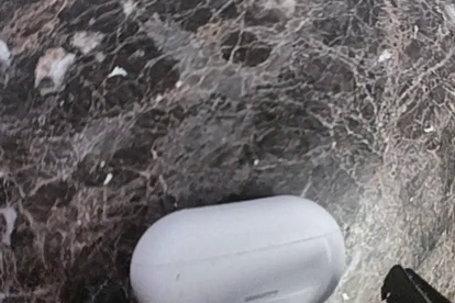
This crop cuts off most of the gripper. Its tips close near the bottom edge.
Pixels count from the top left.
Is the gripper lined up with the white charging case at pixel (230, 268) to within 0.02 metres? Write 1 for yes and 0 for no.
1

